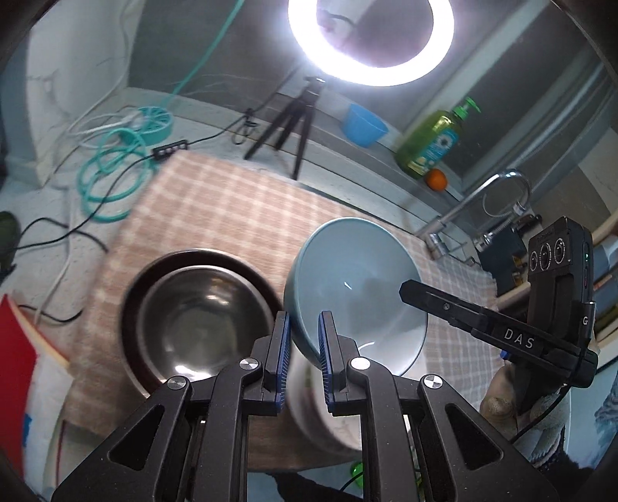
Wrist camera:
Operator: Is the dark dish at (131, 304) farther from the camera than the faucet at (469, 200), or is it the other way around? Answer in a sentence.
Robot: In this photo, of the dark dish at (131, 304) and the faucet at (469, 200), the more distant one is the faucet.
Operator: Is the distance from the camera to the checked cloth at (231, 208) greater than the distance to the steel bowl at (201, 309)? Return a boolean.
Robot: True
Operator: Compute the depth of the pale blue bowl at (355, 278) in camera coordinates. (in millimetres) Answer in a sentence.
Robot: The z-distance from the camera to the pale blue bowl at (355, 278) is 173 mm.
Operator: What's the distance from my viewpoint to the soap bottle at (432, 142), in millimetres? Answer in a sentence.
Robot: The distance from the camera to the soap bottle at (432, 142) is 472 mm.
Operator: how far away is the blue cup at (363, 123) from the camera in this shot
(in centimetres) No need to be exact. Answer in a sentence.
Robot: The blue cup at (363, 123) is at a depth of 45 cm.
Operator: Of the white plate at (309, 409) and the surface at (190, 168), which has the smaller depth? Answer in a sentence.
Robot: Of the white plate at (309, 409) and the surface at (190, 168), the one in front from the camera's view is the white plate at (309, 409).
